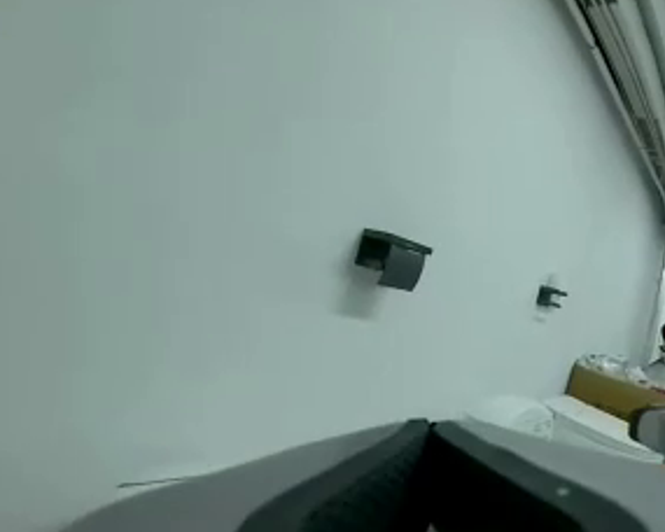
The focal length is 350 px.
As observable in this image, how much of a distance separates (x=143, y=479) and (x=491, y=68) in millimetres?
1589

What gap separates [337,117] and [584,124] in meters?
1.600

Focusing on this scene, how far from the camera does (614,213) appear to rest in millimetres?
1980

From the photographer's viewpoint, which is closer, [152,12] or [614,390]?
[152,12]

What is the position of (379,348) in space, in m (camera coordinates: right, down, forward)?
(0.131, 0.245, 1.025)

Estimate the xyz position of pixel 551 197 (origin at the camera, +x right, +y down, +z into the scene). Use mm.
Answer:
(1028, -335, 1438)

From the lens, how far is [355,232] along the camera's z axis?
3.014ft

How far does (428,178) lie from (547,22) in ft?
3.669

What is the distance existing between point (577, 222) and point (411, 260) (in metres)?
1.392

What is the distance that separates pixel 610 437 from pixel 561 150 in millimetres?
1453

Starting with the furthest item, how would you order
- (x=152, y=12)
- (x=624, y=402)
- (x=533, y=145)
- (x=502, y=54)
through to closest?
(x=624, y=402) → (x=533, y=145) → (x=502, y=54) → (x=152, y=12)

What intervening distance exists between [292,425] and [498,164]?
3.658ft

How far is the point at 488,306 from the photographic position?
129.2 centimetres

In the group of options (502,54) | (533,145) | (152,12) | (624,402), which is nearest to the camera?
(152,12)

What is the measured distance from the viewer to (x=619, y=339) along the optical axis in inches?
101.14

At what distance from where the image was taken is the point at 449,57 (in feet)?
3.185

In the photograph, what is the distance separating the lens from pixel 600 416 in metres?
1.460

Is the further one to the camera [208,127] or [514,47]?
[514,47]

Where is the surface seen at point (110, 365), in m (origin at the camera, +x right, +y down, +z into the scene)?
(-0.447, 0.193, 0.678)

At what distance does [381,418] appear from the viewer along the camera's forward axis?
3.539 feet

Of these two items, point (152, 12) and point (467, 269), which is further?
point (467, 269)

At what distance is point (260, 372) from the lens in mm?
847

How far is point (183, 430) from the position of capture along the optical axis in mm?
769
